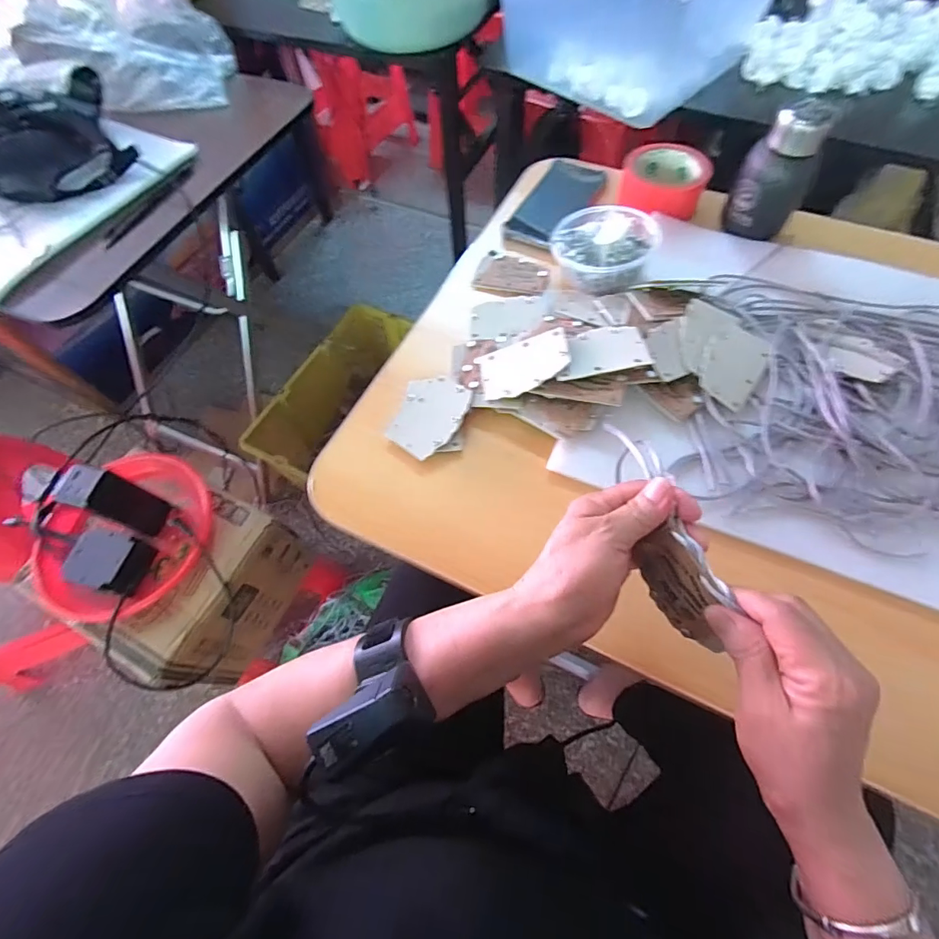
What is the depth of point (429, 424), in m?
0.447
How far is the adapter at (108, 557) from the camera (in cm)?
61.8
